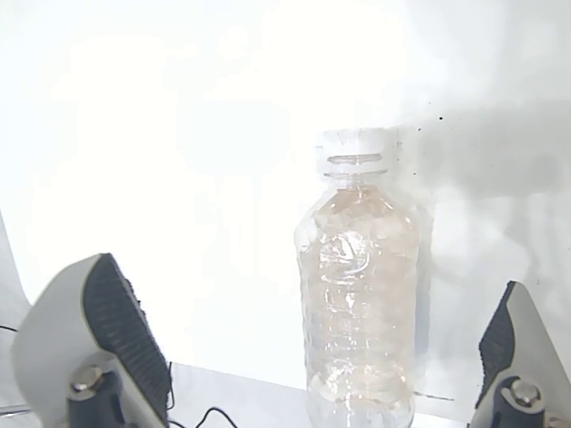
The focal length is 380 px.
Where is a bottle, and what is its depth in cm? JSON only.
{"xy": [358, 241], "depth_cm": 19.2}
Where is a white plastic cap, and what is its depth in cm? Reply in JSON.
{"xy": [340, 160], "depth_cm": 18.1}
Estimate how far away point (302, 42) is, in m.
0.201
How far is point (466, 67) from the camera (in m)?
0.186
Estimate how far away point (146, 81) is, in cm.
23.2
